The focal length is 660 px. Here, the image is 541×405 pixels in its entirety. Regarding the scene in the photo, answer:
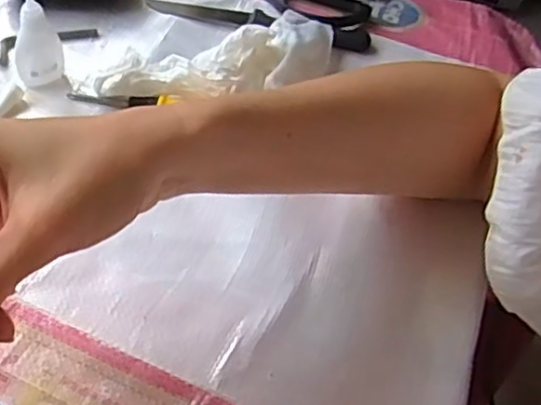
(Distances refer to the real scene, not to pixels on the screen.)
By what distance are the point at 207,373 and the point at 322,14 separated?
321mm

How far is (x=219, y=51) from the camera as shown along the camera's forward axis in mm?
463

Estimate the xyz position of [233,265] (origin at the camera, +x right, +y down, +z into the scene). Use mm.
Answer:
(-24, 37, 400)

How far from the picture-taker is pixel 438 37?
562mm

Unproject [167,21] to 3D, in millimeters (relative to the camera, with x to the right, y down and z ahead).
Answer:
(-83, -145, 517)

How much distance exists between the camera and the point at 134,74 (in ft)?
1.471

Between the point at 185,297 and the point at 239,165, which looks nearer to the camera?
the point at 239,165

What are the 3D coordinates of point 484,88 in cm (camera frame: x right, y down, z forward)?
(12.3, -6.8, 41.2)

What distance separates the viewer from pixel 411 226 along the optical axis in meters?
0.438

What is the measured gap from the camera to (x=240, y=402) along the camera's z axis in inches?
13.81

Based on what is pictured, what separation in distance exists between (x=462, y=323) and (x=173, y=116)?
22.1cm

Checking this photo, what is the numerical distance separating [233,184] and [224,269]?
82 mm

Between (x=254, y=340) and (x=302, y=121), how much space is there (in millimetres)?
126

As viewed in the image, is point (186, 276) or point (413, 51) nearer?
point (186, 276)

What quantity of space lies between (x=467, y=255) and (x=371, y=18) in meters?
0.229

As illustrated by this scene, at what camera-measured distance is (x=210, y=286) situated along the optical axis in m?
0.392

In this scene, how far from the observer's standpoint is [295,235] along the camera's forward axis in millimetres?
418

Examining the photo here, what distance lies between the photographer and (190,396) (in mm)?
349

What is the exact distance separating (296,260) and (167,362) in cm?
10.1

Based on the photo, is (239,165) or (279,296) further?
(279,296)

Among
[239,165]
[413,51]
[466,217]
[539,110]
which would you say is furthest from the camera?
[413,51]

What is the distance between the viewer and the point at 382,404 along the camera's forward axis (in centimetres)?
36.8

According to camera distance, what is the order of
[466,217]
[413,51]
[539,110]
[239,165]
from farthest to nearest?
1. [413,51]
2. [466,217]
3. [539,110]
4. [239,165]
